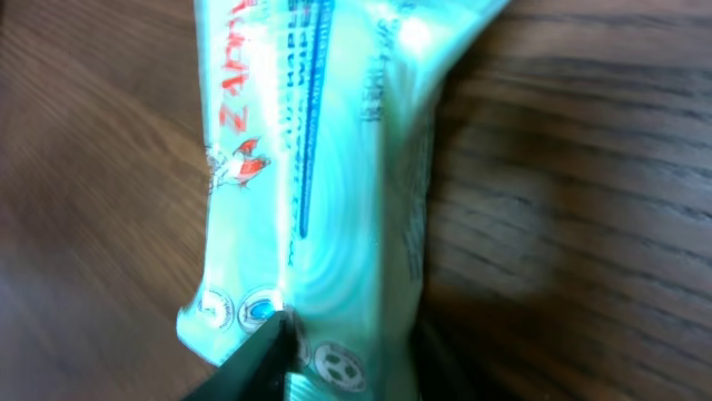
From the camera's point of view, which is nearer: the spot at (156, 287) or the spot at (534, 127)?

The closer one is the spot at (534, 127).

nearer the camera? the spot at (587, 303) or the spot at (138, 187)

That's the spot at (587, 303).

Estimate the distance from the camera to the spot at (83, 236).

It's roughly 19.7 cm from the lens.

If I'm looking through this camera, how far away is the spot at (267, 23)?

It's about 8.7 cm away.

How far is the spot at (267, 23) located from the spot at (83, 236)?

It's about 18.0 cm.

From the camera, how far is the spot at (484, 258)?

Somewhere near 9.1 cm.

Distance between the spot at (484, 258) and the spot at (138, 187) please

Approximately 15.5 cm.

